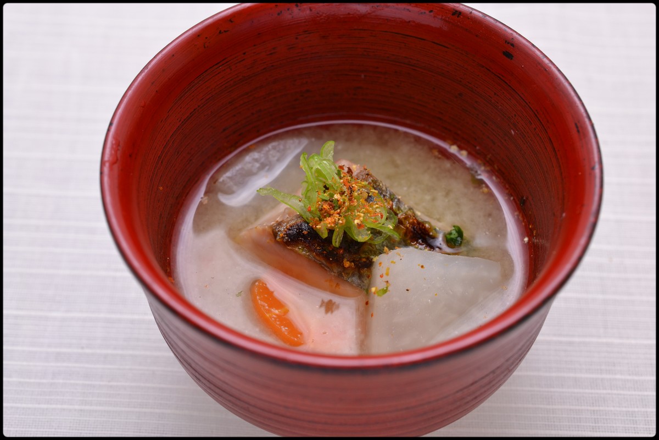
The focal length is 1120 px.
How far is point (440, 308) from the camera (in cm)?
24.5
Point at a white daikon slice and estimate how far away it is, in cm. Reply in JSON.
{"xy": [429, 298], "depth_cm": 24.5}
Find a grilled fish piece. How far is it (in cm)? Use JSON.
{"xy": [352, 249], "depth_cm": 25.2}
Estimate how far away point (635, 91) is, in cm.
32.0
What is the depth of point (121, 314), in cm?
28.5
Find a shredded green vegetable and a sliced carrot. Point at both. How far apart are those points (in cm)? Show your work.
Shredded green vegetable: at (337, 201), depth ≈ 24.4 cm
Sliced carrot: at (274, 314), depth ≈ 24.8 cm
Gap across the image ≈ 2.9 cm
Depth gap = 24.8 - 24.4 = 0.4 cm
Straight-line distance = √(gap across the image² + depth gap²) = √(2.9² + 0.4²) = 2.9 cm
